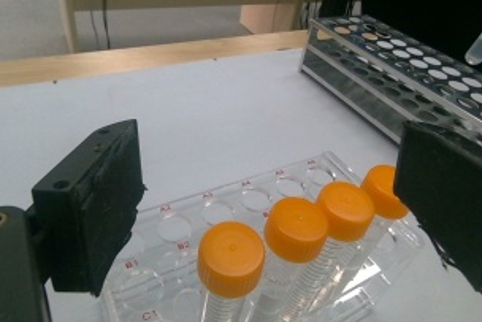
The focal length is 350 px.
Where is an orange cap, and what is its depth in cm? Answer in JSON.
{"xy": [297, 226], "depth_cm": 11.5}
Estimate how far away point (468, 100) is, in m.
0.306
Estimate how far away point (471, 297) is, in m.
0.236
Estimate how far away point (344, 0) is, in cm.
150.9
